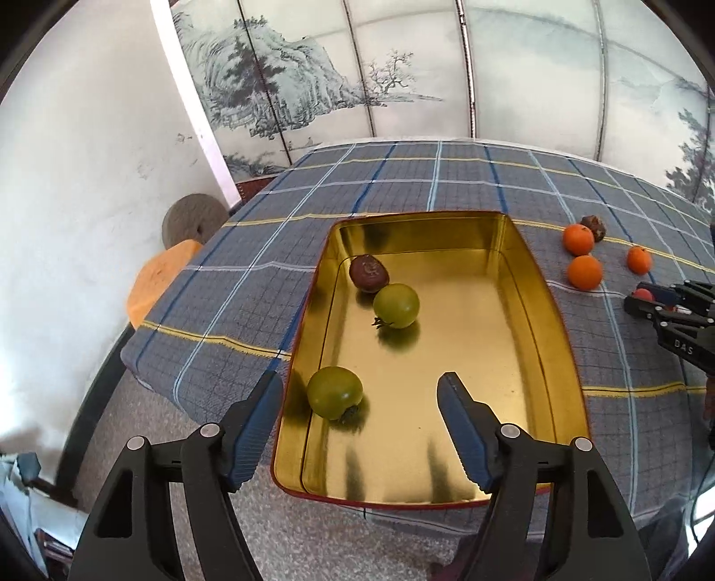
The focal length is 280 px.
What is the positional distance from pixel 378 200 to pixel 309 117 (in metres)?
1.069

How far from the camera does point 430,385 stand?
188 millimetres

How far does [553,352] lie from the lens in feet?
0.499

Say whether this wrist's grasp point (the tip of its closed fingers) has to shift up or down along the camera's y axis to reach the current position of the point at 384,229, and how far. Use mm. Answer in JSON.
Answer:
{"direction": "up", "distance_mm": 106}

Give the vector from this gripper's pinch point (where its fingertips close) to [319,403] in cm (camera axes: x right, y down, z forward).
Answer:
(-2.5, 2.9, 3.4)

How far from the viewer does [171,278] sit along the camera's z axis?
668 mm

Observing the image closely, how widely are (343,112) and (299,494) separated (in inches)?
52.56

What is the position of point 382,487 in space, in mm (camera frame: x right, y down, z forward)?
(15, 118, 147)

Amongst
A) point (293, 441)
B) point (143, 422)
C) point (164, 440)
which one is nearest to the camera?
point (293, 441)

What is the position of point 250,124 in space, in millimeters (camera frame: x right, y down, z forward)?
(-589, -968, 1182)

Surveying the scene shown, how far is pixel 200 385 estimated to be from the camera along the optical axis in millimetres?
218

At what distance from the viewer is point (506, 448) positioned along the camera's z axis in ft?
0.208

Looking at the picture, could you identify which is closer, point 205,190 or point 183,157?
point 183,157

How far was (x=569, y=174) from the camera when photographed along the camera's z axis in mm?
371

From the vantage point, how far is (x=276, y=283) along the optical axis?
0.963ft

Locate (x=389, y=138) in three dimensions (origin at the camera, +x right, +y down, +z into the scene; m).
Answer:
(0.077, -0.405, 0.591)

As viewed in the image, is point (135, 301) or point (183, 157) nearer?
point (135, 301)

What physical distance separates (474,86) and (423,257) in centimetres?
81.7

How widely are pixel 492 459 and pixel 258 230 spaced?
0.409 metres

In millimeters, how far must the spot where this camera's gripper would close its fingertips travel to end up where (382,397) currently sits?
69

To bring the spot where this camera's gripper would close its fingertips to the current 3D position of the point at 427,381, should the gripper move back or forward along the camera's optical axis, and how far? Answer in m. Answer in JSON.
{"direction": "forward", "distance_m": 0.060}

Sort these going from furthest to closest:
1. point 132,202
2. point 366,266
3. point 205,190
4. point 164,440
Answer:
1. point 205,190
2. point 132,202
3. point 164,440
4. point 366,266

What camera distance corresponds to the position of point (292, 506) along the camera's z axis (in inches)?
24.58

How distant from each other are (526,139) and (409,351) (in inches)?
37.36

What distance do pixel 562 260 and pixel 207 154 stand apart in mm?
1872

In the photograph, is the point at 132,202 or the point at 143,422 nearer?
the point at 143,422

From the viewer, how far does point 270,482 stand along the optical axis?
681mm
